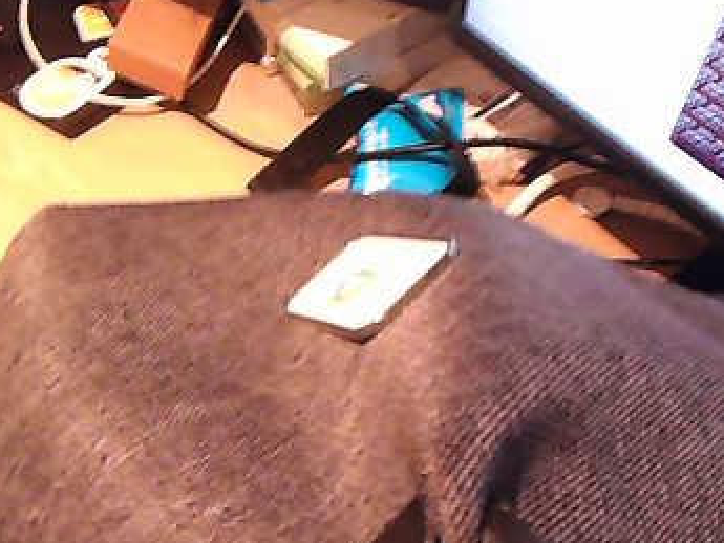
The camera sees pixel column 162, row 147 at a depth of 27.0 in.
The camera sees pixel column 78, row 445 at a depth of 7.7 in.
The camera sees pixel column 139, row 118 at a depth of 27.7 in.
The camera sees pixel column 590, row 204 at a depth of 26.5 in.
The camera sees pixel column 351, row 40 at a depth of 26.5 in.
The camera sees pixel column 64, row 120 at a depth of 27.0 in.
